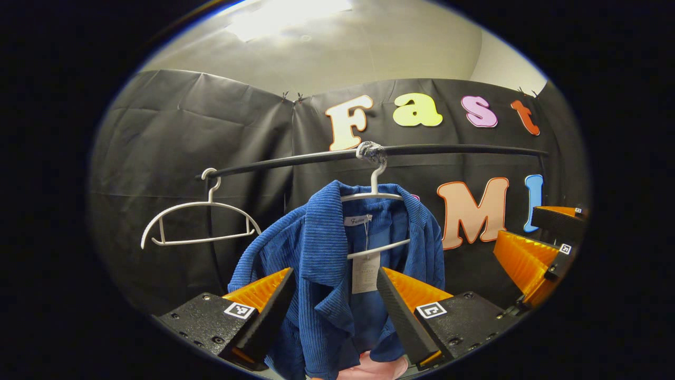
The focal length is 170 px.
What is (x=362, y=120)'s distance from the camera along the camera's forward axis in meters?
0.731

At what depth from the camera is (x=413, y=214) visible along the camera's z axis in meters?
0.235

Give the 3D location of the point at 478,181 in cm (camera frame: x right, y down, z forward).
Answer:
(55.0, -4.4, 48.4)

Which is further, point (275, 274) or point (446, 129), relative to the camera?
point (446, 129)

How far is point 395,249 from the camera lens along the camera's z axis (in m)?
0.254

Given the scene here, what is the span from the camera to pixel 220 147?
541 millimetres

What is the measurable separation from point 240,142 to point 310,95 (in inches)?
26.42

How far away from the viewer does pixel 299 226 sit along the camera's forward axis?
17.2cm

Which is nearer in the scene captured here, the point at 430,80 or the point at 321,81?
the point at 430,80

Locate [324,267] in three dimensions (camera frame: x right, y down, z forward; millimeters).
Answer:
(-13, 85, 151)

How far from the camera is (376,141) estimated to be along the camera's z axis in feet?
2.287

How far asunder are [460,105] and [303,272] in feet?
2.921

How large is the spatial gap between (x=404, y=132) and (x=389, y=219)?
549mm

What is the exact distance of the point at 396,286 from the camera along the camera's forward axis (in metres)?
0.095

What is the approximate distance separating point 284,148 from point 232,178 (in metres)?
0.373

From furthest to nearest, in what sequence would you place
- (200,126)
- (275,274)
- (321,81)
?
(321,81) → (200,126) → (275,274)

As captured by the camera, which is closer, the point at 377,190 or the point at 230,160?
the point at 377,190

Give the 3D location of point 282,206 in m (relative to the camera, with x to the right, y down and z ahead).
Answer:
(-0.271, 0.084, 0.800)

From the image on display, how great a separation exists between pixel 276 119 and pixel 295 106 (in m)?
0.236

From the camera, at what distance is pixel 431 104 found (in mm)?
586

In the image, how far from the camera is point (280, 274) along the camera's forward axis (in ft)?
0.389

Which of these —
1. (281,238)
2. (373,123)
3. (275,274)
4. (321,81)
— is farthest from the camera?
(321,81)

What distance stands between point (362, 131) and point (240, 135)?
1.857ft
